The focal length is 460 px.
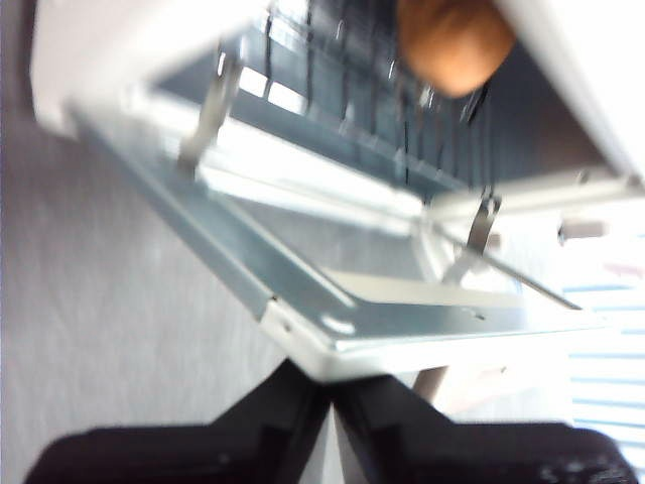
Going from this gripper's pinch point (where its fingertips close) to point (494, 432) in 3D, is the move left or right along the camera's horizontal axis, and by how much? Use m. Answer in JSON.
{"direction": "right", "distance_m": 0.019}

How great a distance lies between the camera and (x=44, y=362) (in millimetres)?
203

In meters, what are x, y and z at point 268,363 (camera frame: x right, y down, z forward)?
(-0.040, 0.079, 0.299)

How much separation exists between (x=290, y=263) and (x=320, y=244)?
0.23 m

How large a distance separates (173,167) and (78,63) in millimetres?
47

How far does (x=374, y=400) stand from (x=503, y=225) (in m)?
0.30

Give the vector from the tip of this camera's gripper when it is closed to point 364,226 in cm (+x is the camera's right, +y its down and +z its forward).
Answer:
(2.8, -4.4, 26.8)

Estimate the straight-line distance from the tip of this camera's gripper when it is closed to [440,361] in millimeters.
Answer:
28

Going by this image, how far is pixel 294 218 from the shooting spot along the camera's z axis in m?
0.33

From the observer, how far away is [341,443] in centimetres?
10.7

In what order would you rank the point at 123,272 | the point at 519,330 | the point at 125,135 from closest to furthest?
1. the point at 519,330
2. the point at 125,135
3. the point at 123,272

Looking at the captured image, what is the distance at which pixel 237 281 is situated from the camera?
0.10 meters

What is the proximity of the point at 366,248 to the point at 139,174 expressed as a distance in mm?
271

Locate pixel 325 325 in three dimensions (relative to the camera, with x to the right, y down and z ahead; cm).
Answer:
(-0.1, 1.6, 9.1)

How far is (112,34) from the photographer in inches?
5.50

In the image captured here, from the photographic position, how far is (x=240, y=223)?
13.6 centimetres

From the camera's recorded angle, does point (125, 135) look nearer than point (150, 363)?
Yes

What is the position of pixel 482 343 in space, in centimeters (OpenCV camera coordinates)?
(4.1, 2.7, 12.5)

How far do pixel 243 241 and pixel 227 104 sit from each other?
0.07 m

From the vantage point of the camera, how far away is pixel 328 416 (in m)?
0.11

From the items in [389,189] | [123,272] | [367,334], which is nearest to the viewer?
[367,334]

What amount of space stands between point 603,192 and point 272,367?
9.47 inches

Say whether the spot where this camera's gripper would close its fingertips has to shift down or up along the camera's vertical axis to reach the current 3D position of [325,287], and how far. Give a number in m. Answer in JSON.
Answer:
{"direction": "up", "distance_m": 0.018}

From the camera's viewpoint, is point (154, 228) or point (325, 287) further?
point (154, 228)

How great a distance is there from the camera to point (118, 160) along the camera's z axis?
14.8 cm

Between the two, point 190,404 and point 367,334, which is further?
point 190,404

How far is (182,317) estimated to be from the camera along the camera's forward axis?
25.6 cm
